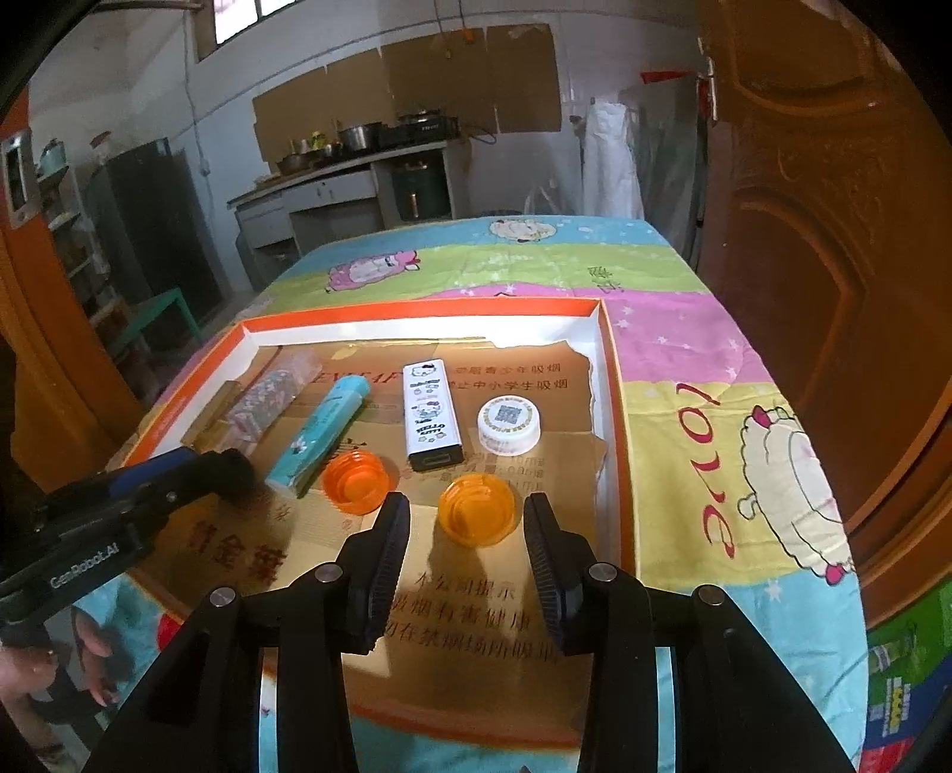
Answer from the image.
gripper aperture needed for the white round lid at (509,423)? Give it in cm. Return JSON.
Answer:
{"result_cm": 2.9}
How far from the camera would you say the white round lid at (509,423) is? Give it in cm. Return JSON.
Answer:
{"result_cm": 17.0}
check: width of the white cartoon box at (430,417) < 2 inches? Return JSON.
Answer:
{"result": true}
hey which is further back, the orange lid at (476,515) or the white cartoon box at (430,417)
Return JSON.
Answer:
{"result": "white cartoon box"}
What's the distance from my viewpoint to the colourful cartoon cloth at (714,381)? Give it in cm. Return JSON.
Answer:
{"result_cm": 19.6}
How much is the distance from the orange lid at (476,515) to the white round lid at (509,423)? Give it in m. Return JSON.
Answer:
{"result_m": 0.047}
